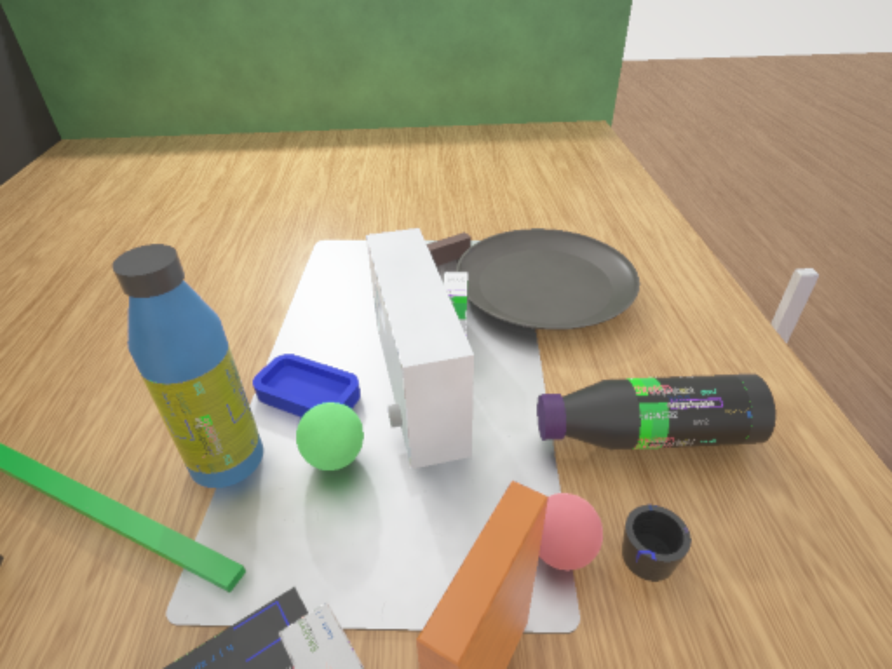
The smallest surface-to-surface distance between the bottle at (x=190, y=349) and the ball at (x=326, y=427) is 27 millimeters.
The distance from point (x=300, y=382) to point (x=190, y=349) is 135 millimeters.
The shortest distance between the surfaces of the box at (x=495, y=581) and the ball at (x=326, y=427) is 122 millimeters.
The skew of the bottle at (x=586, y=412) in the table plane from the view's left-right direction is 2 deg.
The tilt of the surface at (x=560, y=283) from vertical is 90 deg.
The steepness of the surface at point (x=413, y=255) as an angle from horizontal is 0 deg.
